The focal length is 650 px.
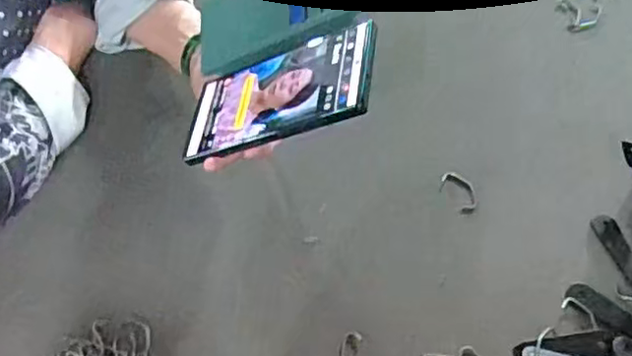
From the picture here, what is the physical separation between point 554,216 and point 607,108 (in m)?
0.127

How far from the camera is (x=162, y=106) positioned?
59.6 centimetres

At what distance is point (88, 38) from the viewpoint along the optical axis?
64.8cm

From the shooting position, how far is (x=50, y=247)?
1.790 ft

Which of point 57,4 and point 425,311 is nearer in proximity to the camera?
point 425,311

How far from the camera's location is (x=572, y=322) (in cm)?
49.3

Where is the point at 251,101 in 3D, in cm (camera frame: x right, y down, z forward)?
(-5.0, -5.9, 50.1)

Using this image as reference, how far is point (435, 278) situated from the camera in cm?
52.3

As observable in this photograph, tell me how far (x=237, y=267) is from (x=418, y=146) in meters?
0.198

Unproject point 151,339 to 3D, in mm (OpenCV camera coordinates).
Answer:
(-127, 125, 499)

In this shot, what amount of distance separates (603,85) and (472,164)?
15.4 centimetres

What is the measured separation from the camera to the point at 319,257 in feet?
1.744

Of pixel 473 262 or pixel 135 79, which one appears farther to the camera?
pixel 135 79

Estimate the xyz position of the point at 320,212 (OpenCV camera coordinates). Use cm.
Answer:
(0.4, 3.0, 54.9)

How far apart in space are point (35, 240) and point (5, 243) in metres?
0.025

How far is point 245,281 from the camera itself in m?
0.523

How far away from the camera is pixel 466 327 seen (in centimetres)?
49.9

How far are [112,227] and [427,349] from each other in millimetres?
279

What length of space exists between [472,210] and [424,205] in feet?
0.131

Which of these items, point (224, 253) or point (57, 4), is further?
point (57, 4)

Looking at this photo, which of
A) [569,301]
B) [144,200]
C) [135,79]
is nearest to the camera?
[569,301]

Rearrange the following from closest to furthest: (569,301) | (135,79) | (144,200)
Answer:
(569,301), (144,200), (135,79)

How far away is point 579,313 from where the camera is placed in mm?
496
